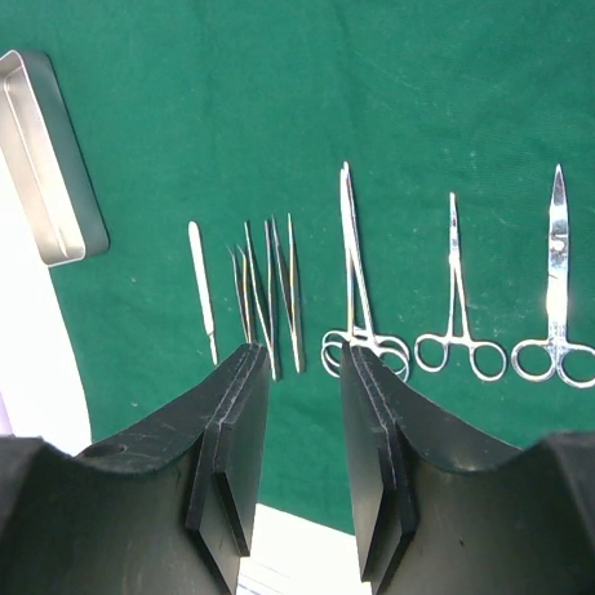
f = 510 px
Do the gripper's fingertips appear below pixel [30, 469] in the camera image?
no
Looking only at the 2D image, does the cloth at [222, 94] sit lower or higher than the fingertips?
higher
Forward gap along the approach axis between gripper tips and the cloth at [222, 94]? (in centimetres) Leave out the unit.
27.8
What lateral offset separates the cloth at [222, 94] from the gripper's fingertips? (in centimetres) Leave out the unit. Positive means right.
-6.0
